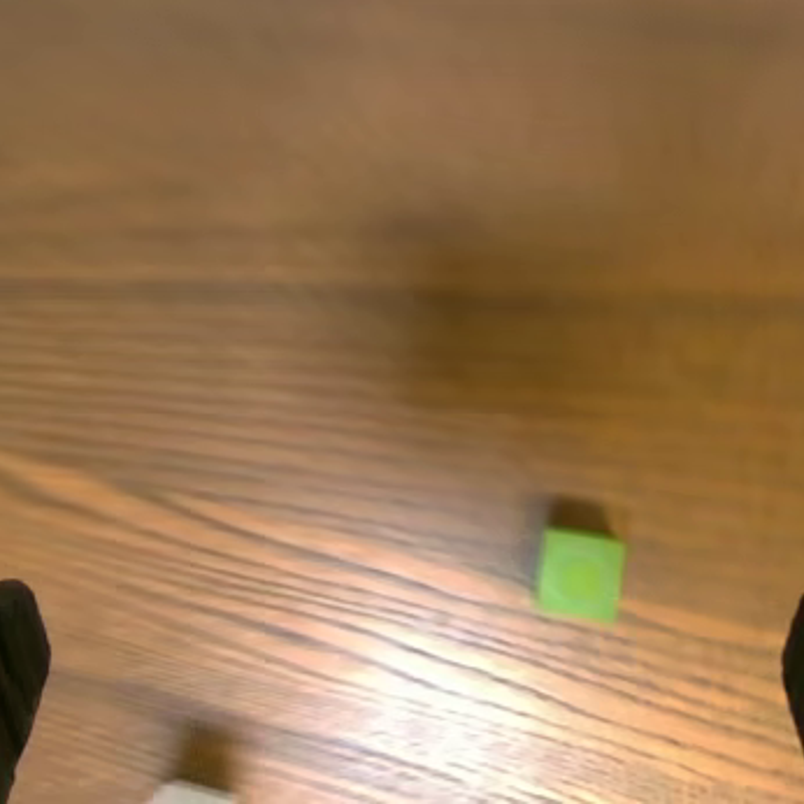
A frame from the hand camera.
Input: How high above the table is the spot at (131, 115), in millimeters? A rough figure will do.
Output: 0 millimeters
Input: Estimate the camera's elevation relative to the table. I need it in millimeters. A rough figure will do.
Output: 296 millimeters
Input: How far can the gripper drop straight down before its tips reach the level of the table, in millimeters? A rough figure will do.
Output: 194 millimeters
